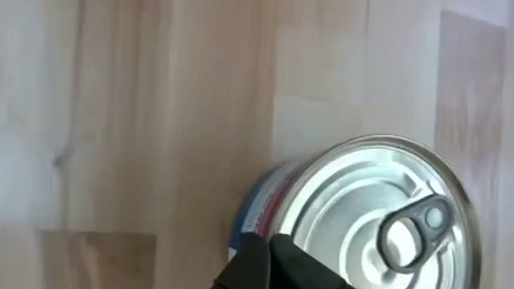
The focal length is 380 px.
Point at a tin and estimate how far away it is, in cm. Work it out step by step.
Location: (369, 202)
Edges: (263, 177), (480, 255)
Span in the image = sqrt((480 - 263)**2 + (255 - 177)**2) = 231 px
Actual span ~ 9.0 cm
Depth = focal length * actual span / span in the image = 380 * 9.0 / 231 = 14.8 cm
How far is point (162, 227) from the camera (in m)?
0.14
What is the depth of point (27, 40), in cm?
12.5
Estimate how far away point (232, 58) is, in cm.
14.9
